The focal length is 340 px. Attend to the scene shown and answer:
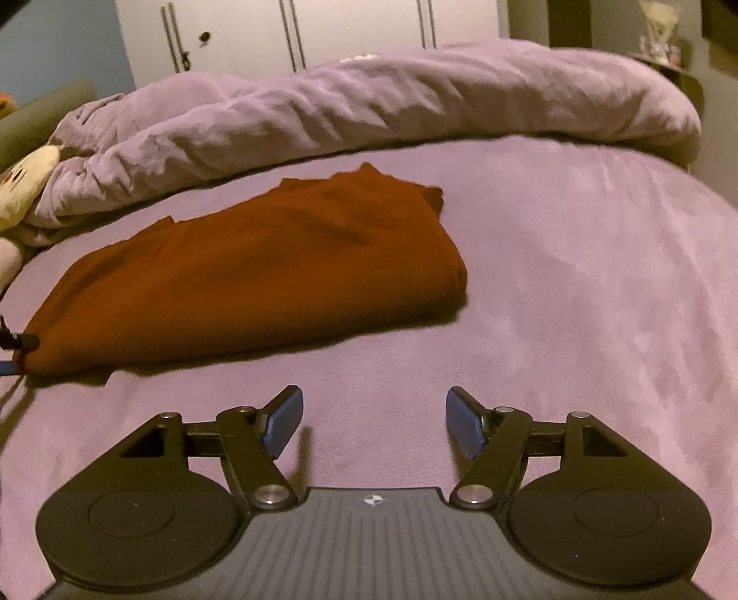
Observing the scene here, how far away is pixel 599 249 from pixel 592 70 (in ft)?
1.266

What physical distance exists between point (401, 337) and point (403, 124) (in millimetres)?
383

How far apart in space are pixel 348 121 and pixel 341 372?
1.335 feet

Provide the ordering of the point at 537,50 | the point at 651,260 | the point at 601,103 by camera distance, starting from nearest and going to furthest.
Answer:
1. the point at 651,260
2. the point at 601,103
3. the point at 537,50

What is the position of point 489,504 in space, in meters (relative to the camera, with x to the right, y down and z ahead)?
(0.021, 0.035, 0.054)

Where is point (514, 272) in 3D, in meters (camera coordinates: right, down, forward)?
(0.103, -0.029, 0.235)

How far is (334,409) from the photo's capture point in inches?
7.03

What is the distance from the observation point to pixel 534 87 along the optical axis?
0.382 m

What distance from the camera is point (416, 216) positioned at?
26.4cm

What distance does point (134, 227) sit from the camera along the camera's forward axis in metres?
0.470

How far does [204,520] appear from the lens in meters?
0.045

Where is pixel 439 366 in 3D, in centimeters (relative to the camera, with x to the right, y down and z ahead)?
(3.7, 3.0, 18.9)

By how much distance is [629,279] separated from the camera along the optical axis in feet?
0.689

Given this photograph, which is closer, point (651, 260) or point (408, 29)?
point (651, 260)

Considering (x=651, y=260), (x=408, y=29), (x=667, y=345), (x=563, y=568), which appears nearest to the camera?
(x=563, y=568)

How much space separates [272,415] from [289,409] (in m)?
0.015

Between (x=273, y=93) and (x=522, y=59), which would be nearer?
(x=522, y=59)

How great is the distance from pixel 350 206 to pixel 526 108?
345 mm

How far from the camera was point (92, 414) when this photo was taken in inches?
7.28

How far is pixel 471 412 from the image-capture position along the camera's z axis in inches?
4.07

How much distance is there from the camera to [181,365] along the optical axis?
21.3 centimetres

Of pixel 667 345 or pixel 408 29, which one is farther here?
pixel 408 29

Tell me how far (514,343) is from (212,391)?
18.5 cm
